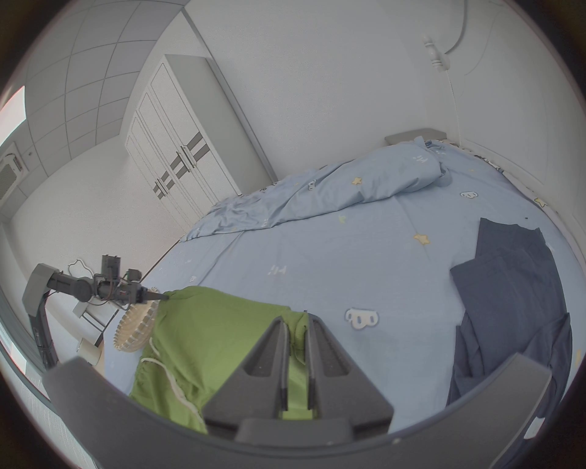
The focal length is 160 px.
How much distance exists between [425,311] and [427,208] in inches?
10.62

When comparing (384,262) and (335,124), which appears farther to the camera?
(335,124)

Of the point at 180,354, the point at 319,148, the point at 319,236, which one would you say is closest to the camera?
the point at 180,354

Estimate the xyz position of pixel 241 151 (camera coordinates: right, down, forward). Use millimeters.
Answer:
(-481, -792, 1354)

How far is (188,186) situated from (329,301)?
180.4 cm

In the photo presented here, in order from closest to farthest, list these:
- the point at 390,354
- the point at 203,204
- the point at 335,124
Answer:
the point at 390,354 → the point at 335,124 → the point at 203,204

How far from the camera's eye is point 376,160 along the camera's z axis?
489 millimetres

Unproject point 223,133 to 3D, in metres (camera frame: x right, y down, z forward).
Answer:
(-0.604, -0.893, 1.183)

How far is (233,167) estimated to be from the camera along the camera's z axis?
1260 mm

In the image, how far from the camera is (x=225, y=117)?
1.201 meters

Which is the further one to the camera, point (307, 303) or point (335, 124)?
point (335, 124)

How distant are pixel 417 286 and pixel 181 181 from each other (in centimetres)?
198.5

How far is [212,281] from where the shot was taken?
470 millimetres

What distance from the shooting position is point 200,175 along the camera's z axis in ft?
4.317

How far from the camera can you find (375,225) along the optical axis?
0.362 meters

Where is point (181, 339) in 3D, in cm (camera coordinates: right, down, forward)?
(-22.8, 21.3, 24.7)

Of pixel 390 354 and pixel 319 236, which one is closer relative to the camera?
pixel 390 354

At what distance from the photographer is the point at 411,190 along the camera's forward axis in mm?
386

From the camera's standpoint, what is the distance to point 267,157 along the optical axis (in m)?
1.549

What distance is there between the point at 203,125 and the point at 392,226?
4.714 feet

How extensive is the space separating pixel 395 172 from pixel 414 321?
1.364 ft

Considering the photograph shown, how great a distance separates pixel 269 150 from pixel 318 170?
108.9 centimetres

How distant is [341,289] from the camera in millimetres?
271
